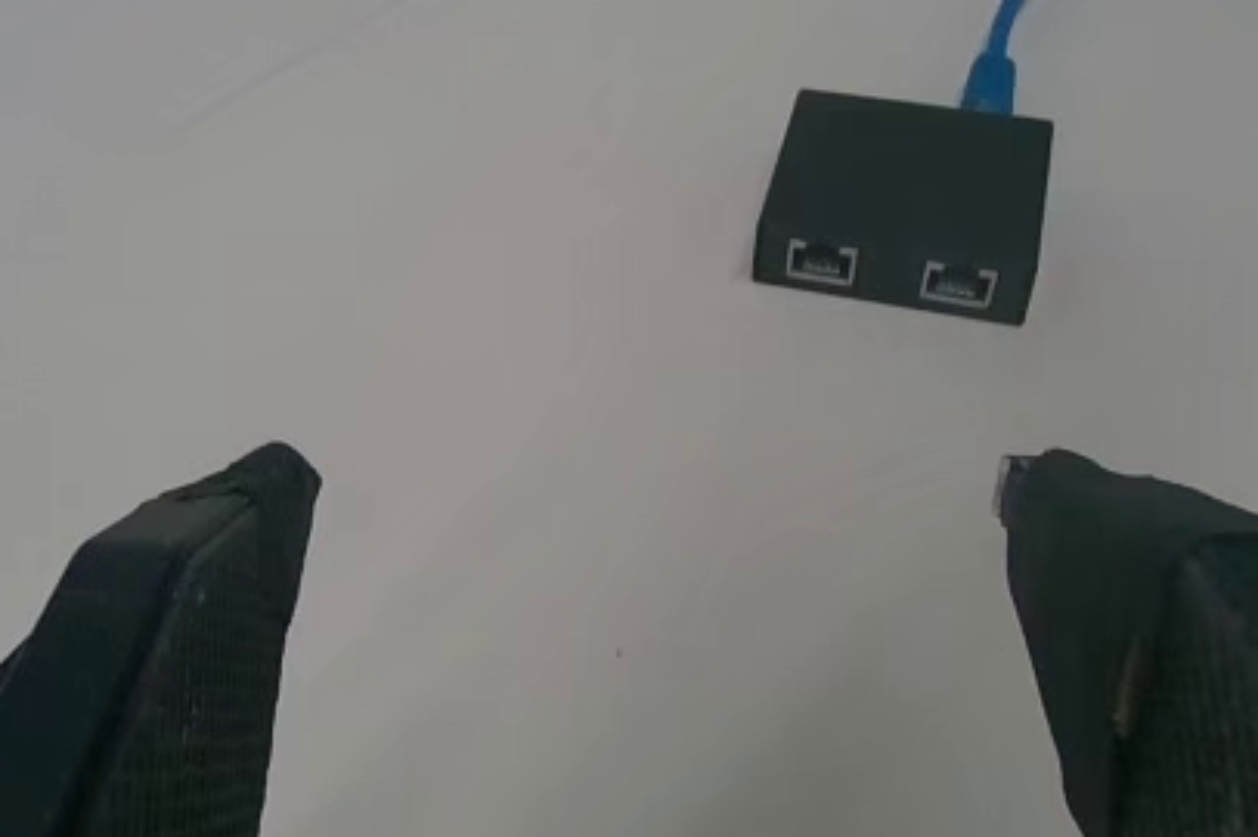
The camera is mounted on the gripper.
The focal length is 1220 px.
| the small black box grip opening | 2.0 in. |
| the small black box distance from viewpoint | 9.1 in. |
